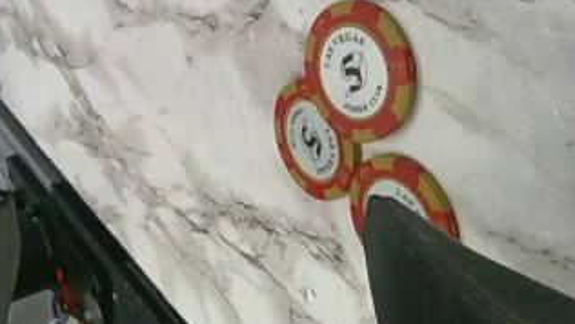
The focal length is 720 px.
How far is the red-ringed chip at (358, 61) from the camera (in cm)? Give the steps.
Physical span ≈ 3.9 cm
Edges: (333, 4), (390, 132)
Span in the image = √((390 - 333)² + (132 - 4)²) = 140 px
Depth = focal length × physical span / span in the image = 720 × 3.9 / 140 = 20.1 cm
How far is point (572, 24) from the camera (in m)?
0.14
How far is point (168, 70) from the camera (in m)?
0.31
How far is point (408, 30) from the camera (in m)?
0.18
